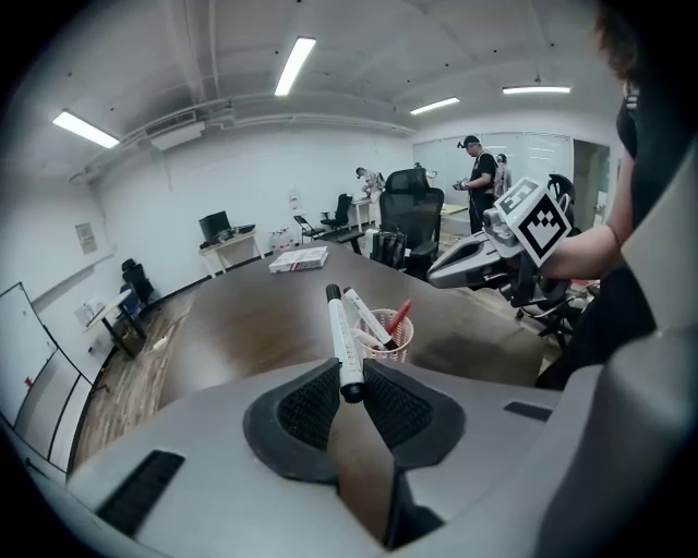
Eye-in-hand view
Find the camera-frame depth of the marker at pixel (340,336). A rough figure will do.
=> 13 cm
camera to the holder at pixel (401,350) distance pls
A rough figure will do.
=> 20 cm
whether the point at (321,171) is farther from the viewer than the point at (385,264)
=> yes
